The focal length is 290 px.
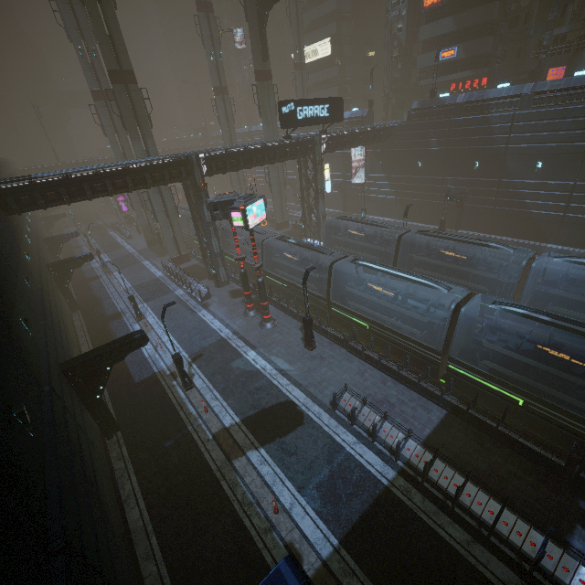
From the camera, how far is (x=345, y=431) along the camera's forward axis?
1406 centimetres

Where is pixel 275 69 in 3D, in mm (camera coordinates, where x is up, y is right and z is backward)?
(56732, -4293, -74250)

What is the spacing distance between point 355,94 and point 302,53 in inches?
536

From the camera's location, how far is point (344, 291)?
21.2 meters

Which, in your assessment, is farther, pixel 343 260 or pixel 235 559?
pixel 343 260

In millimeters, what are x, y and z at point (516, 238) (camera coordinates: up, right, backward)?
(5863, 24190, -31531)

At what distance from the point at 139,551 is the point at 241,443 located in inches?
203

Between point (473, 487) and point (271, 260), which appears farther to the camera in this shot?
point (271, 260)

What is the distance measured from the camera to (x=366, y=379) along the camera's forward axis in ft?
54.9

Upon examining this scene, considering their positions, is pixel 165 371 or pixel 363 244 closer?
pixel 165 371

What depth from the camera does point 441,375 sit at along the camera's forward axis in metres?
16.3

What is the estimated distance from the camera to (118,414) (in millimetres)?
16516

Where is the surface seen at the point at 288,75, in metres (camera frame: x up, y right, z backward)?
(55.94, -1.06, -75.38)

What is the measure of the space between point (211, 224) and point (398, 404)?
811 inches

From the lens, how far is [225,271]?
28.6 meters

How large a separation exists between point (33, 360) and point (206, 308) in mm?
15225

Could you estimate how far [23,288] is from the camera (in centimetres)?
1466

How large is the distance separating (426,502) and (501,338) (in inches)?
320

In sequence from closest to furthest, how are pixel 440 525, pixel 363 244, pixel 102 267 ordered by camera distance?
pixel 440 525
pixel 363 244
pixel 102 267

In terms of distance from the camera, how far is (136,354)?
69.5ft

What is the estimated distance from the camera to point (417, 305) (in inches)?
677

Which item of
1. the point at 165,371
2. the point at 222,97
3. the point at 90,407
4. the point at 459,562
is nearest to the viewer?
the point at 459,562

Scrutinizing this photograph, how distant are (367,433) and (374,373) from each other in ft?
13.3
